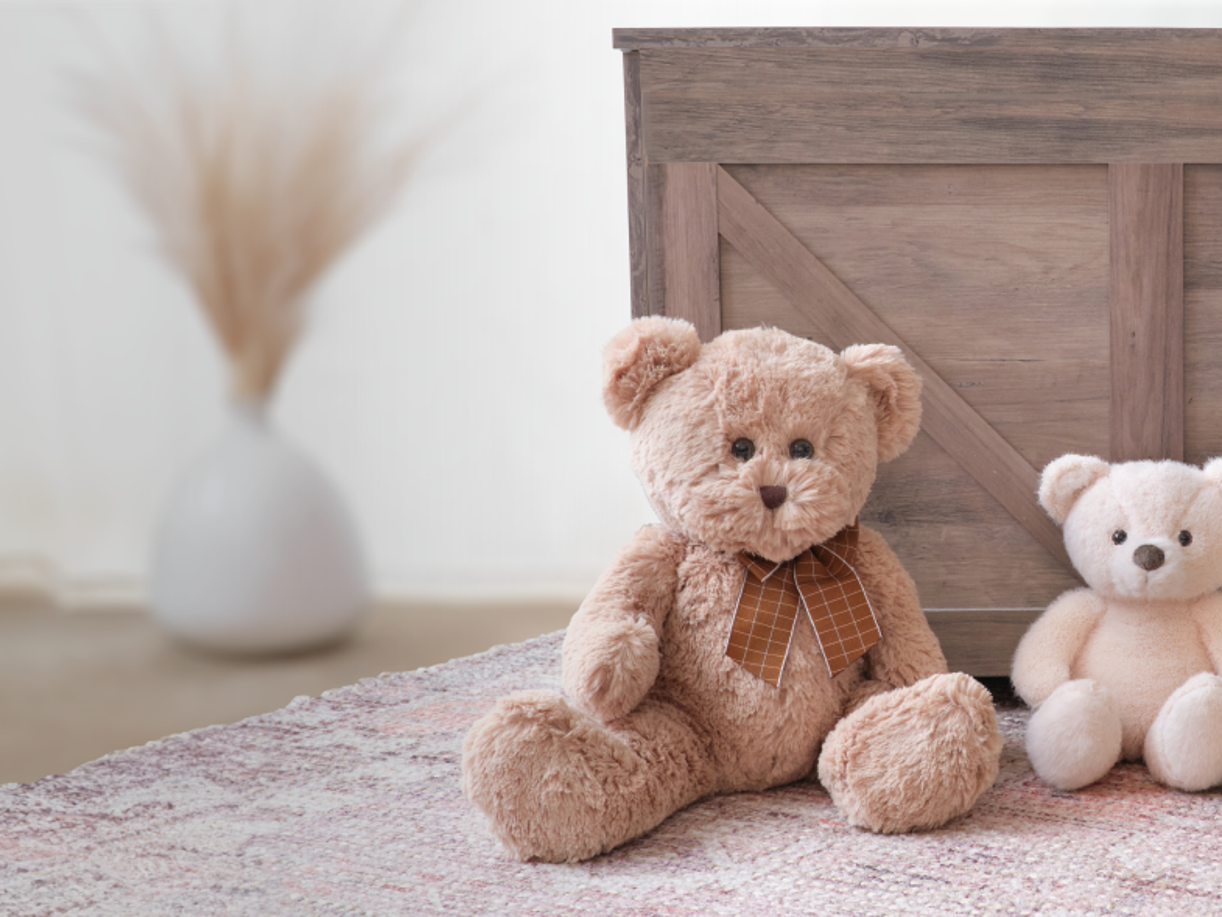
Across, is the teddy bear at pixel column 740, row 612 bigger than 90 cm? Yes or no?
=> no
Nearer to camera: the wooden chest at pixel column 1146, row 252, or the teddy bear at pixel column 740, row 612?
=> the teddy bear
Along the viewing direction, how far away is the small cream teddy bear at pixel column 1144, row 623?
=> 128 cm
